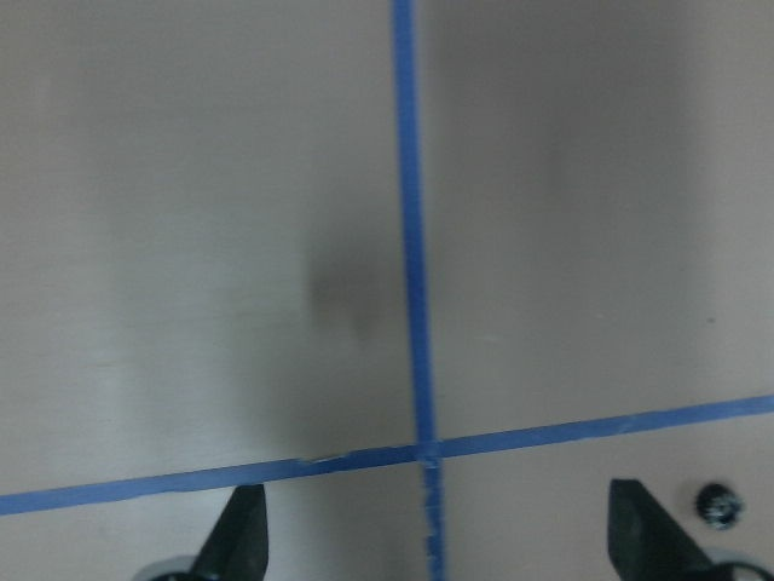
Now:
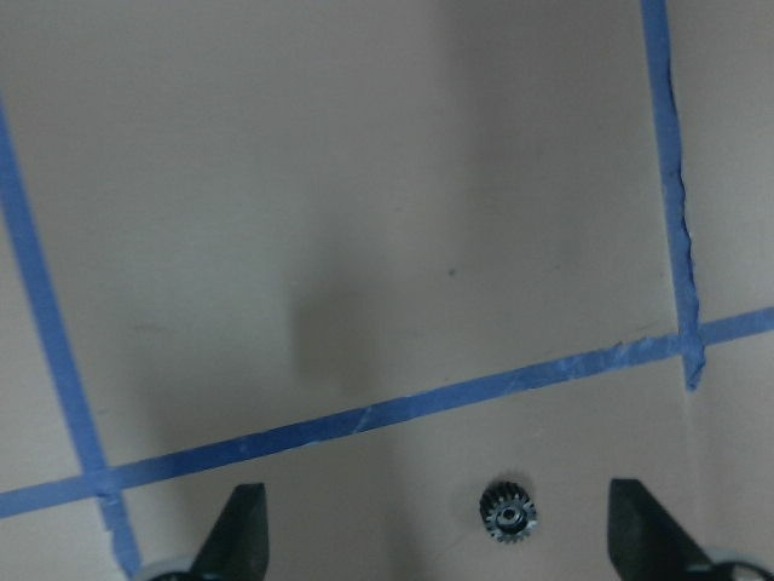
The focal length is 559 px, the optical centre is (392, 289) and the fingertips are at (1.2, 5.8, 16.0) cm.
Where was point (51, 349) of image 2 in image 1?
[416, 348]
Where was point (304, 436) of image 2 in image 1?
[582, 432]
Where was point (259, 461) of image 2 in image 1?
[542, 447]
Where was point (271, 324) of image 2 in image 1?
[572, 350]
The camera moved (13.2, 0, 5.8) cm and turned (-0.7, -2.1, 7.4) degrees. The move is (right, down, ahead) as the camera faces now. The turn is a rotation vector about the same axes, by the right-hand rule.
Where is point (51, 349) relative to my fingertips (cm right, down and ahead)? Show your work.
In image 1: (416, 348)
Lens distortion: small
Corrected for the turn = (416, 348) rotated by (0.7, 2.1, -7.4) degrees = (443, 336)
Shift in x = 443 - 51 = 392 px
Pixels from centre = 443 - 392 = 51 px
Depth = (focal length * move right - pixels from centre * move ahead) / shift = (559 * 13.2 - 51 * 5.8) / 392 = (7378.8 - 295.8) / 392 = 7083 / 392 = 18.1 cm
Right of the camera = (x - centre x) * depth / focal length = (51 - 392) * 18.1 / 559 = -11.0 cm
Down from the camera = (y - centre y) * depth / focal length = (349 - 289) * 18.1 / 559 = 1.9 cm
Offset = (right, down, depth) - fingertips = (-11.0, 1.9, 18.1) - (1.2, 5.8, 16.0) = (-12.2, -3.9, 2.1) cm
Between the fingers? no
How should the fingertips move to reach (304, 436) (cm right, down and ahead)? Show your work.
In image 1: (582, 432)
Lens distortion: small
Corrected for the turn = (582, 432) rotated by (0.7, 2.1, -7.4) degrees = (621, 399)
Shift in x = 621 - 304 = 317 px
Pixels from centre = 621 - 392 = 229 px
Depth = (focal length * move right - pixels from centre * move ahead) / shift = (559 * 13.2 - 229 * 5.8) / 317 = (7378.8 - 1328.2) / 317 = 6050.6 / 317 = 19.1 cm
Right of the camera = (x - centre x) * depth / focal length = (304 - 392) * 19.1 / 559 = -3.0 cm
Down from the camera = (y - centre y) * depth / focal length = (436 - 289) * 19.1 / 559 = 5.0 cm
Offset = (right, down, depth) - fingertips = (-3.0, 5.0, 19.1) - (1.2, 5.8, 16.0) = (-4.2, -0.8, 3.1) cm
Between the fingers? no
